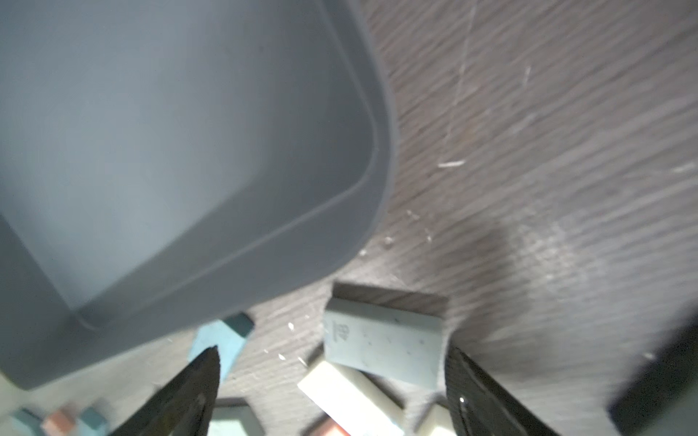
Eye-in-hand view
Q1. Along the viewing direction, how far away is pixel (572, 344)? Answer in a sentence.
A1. From where the picture was taken, pixel (572, 344) is about 3.1 in away.

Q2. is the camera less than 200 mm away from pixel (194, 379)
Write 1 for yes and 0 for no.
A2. 1

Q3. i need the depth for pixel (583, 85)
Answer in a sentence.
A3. Seen from the camera, pixel (583, 85) lies at a depth of 2.4 in.

